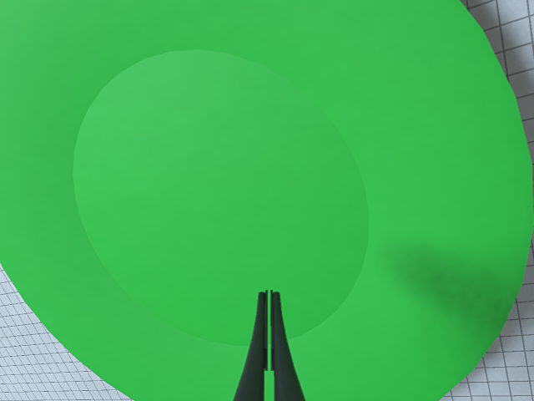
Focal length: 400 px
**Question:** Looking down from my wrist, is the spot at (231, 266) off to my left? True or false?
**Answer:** True.

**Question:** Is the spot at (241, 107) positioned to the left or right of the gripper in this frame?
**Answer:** Hmm, left.

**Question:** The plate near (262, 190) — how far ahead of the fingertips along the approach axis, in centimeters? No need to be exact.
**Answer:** 6cm.

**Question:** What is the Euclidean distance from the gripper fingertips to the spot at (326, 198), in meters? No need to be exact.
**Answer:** The fingertips are 0.06m from the spot at (326, 198).

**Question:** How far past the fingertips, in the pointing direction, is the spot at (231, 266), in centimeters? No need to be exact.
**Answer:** 6cm in the pointing direction.

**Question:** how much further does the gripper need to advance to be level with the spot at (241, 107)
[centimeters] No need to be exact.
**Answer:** About 7cm.

